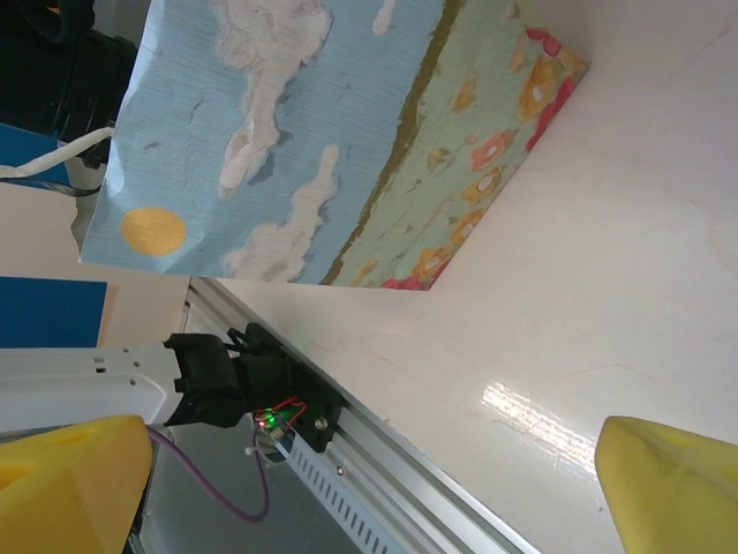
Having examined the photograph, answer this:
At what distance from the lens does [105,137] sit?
0.202 metres

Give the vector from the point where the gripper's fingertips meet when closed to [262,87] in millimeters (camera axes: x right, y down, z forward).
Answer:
(-47, -116, 103)

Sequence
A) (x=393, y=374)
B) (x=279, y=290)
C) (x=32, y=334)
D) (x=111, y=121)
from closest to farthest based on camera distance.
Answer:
(x=111, y=121) < (x=393, y=374) < (x=279, y=290) < (x=32, y=334)

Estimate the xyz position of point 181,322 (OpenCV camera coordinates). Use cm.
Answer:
(-31.5, 7.8, 76.9)

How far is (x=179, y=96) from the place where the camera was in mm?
185

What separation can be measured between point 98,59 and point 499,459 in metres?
0.357

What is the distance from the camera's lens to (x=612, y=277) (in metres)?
0.293

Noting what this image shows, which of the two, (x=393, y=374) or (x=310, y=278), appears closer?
(x=310, y=278)

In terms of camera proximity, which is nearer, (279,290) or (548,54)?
(548,54)

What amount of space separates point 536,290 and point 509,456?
12.5 cm

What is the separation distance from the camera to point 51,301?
0.632 metres

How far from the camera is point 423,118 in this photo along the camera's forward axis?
25.3 cm

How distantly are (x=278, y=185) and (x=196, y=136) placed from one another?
1.91 inches

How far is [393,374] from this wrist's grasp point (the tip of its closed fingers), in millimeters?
336

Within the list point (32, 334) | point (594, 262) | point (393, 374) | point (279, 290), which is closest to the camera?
point (594, 262)

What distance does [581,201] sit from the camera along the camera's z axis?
0.311m

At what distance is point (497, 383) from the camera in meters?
0.347

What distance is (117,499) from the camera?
8.4 cm

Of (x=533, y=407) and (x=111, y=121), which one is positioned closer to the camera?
(x=111, y=121)

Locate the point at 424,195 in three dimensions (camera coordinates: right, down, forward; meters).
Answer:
(0.039, -0.054, 0.301)

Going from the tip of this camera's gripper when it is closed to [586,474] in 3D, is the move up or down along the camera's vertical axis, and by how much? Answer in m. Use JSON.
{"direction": "down", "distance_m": 0.097}

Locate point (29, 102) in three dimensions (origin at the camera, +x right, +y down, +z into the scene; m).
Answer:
(-0.156, -0.081, 0.208)

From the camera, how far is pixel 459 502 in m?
0.365

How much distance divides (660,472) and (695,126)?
27.0 centimetres

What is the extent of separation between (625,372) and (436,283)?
0.161 m

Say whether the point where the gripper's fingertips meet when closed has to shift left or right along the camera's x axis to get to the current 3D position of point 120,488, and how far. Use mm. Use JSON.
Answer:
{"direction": "left", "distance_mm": 48}

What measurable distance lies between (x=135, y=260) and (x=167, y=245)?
0.061 ft
